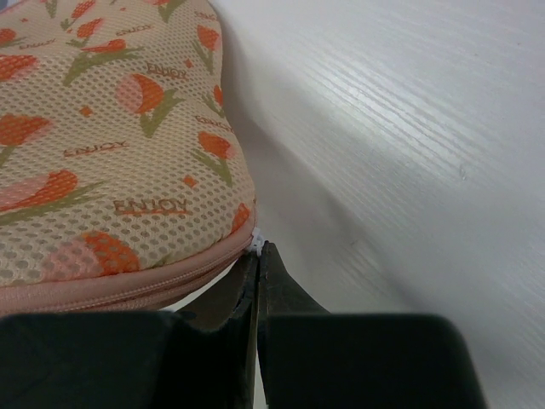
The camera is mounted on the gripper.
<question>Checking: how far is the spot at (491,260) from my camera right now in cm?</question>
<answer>14.8 cm</answer>
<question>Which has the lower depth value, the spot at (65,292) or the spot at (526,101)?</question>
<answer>The spot at (65,292)</answer>
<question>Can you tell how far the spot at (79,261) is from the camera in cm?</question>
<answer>9.5 cm</answer>
